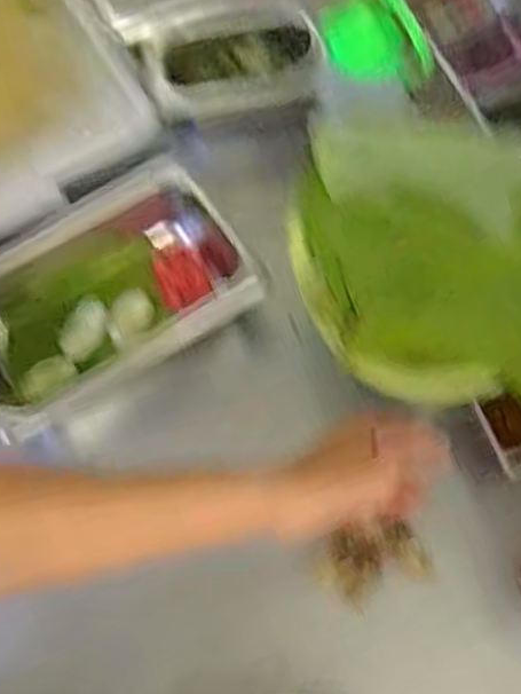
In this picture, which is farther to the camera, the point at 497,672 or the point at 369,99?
the point at 369,99

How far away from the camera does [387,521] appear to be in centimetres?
58.9

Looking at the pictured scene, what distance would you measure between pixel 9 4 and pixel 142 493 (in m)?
0.635

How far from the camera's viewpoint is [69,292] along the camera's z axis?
73.0 centimetres

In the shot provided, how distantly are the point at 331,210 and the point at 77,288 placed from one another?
0.255m

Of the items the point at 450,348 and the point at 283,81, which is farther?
the point at 283,81

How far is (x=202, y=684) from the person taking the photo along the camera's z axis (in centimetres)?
61.1

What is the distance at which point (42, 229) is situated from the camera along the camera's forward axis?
704 millimetres

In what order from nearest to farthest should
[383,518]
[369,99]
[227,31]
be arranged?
[383,518]
[369,99]
[227,31]

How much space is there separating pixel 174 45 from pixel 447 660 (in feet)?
2.100

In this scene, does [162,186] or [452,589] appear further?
[162,186]

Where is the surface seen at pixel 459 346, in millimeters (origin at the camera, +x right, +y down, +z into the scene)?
(157, 0, 588)

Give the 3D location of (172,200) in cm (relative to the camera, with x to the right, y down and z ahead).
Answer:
(-8.0, -13.3, 72.8)

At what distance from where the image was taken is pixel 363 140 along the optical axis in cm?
64.4

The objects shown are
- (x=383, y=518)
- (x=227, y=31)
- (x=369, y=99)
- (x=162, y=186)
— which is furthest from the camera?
(x=227, y=31)

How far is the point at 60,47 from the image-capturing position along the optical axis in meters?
0.856

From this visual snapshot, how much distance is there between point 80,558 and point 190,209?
389 millimetres

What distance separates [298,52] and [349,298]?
295 mm

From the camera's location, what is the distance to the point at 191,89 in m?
0.755

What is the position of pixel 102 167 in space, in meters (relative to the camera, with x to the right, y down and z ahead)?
(-0.149, -0.169, 0.762)

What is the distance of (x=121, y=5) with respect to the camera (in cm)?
84.1

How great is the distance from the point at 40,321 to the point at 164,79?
0.260m

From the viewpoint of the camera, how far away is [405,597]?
2.056 feet
